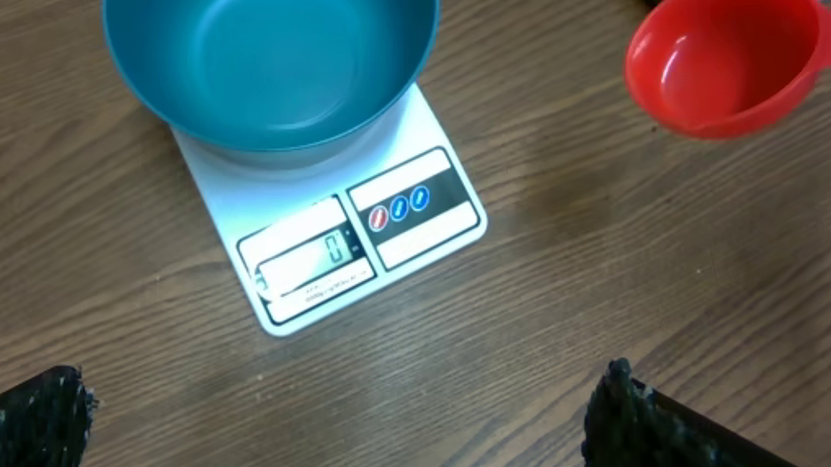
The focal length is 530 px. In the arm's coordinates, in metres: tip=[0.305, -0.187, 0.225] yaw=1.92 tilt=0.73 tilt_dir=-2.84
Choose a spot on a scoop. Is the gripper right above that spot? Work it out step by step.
Scoop: at (724, 53)
Where the gripper would land: (326, 371)
Gap right in the picture ≈ 0.162 m
Gap up in the picture ≈ 0.132 m
Picture right, in the arm's axes = (cos(yaw), sin(yaw)) = (cos(1.92), sin(1.92)) = (-0.342, 0.940)
Picture up, in the arm's axes = (-sin(yaw), cos(yaw)) = (-0.940, -0.342)
Move = gap right × picture right + gap up × picture up = 0.162 × (-0.342, 0.940) + 0.132 × (-0.940, -0.342) = (-0.179, 0.107) m
Target = tip + move = (0.305, -0.187) + (-0.179, 0.107) = (0.126, -0.080) m
Distance to move = √((-0.179)² + 0.107²) = 0.209 m
Lined up (within 0.02 m)? 0.209 ≥ 0.02, so no
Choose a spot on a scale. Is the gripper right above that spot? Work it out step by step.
Scale: at (394, 244)
Where the gripper would land: (326, 371)
Gap right in the picture ≈ 0.039 m
Gap up in the picture ≈ 0.075 m
Picture right, in the arm's axes = (cos(yaw), sin(yaw)) = (cos(1.92), sin(1.92)) = (-0.342, 0.940)
Picture up, in the arm's axes = (-sin(yaw), cos(yaw)) = (-0.940, -0.342)
Move = gap right × picture right + gap up × picture up = 0.039 × (-0.342, 0.940) + 0.075 × (-0.940, -0.342) = (-0.084, 0.011) m
Target = tip + move = (0.305, -0.187) + (-0.084, 0.011) = (0.221, -0.176) m
Distance to move = √((-0.084)² + 0.011²) = 0.085 m
Lined up (within 0.02 m)? 0.085 ≥ 0.02, so no
